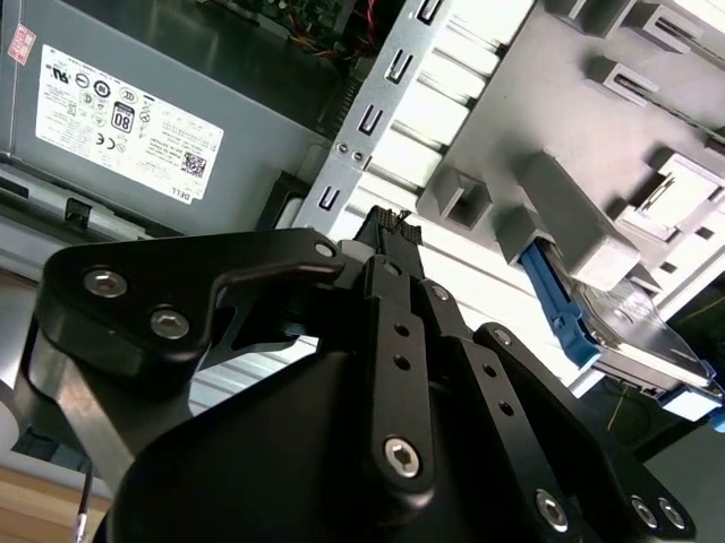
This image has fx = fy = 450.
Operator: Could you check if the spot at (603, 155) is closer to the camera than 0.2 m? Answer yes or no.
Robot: no
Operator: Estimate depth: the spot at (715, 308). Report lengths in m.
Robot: Roughly 1.367 m from the viewpoint.
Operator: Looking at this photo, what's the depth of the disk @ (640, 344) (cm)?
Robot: 26.6 cm or so.
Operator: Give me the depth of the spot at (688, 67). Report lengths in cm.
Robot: 30.3 cm, roughly.
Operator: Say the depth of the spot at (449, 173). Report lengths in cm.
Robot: It's roughly 35.2 cm from the lens.
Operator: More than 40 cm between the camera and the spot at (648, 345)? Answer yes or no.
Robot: no
